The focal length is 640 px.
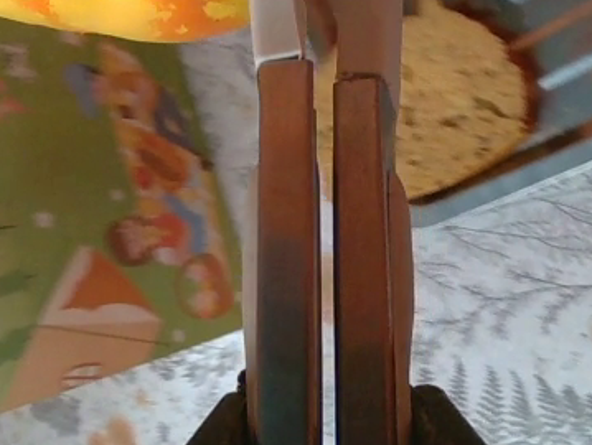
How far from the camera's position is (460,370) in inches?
13.66

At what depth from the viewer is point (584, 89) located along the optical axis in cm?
28.4

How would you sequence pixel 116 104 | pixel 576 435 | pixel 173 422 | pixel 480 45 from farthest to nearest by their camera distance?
1. pixel 173 422
2. pixel 116 104
3. pixel 576 435
4. pixel 480 45

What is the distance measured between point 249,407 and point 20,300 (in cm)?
26.1

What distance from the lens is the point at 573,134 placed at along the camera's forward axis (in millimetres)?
290

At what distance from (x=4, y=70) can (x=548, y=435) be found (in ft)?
1.11

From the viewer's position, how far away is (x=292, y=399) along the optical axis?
0.08 meters

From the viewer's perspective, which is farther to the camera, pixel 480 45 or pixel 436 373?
pixel 436 373

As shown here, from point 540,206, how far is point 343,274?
250mm

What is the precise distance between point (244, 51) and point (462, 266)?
7.61 inches

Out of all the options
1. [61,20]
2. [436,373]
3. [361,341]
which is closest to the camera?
[361,341]

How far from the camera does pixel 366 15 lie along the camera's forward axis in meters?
0.09

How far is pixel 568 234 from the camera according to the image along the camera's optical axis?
0.30m

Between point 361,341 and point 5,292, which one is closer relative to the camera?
point 361,341

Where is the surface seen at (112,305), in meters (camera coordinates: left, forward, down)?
(0.098, 0.349, 0.044)

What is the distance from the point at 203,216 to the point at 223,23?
0.951 ft

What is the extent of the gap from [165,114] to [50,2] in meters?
0.30

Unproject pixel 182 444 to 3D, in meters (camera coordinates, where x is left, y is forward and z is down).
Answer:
(0.088, 0.507, 0.172)

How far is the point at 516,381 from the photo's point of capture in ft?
1.07

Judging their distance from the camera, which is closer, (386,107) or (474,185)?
(386,107)

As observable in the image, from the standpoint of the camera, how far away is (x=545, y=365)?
12.48 inches

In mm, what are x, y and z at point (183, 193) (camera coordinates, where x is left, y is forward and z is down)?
(70, 408, -18)

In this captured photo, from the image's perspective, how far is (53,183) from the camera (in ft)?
1.11
